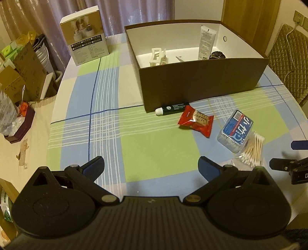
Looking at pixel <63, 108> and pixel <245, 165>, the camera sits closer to pixel <245, 165>.
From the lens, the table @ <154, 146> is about 28 cm away.
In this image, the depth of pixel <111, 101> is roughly 35 cm.
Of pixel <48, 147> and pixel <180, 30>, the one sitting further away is pixel <180, 30>.
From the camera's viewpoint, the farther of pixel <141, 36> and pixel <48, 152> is pixel <141, 36>.
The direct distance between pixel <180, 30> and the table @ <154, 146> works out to 38 cm.
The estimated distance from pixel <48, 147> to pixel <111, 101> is 20 cm.
